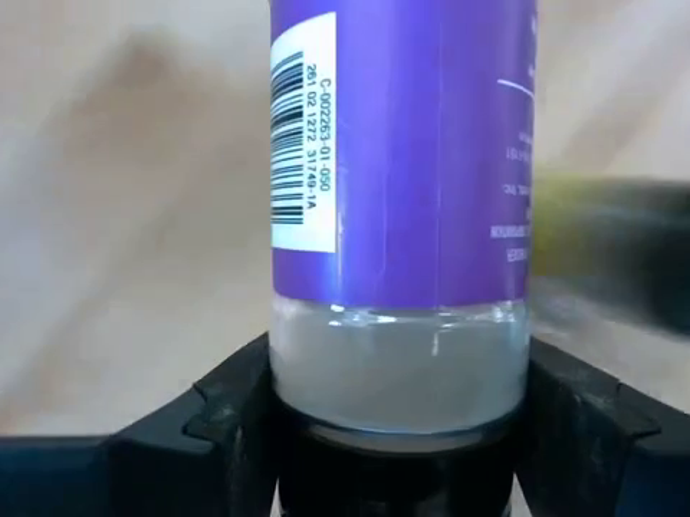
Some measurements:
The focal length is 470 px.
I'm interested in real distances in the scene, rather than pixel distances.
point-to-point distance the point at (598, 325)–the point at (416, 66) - 0.250 meters
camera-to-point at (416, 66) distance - 0.061 meters
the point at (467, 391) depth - 0.067 meters
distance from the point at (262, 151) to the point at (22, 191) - 0.080 meters
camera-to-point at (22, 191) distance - 0.150 meters
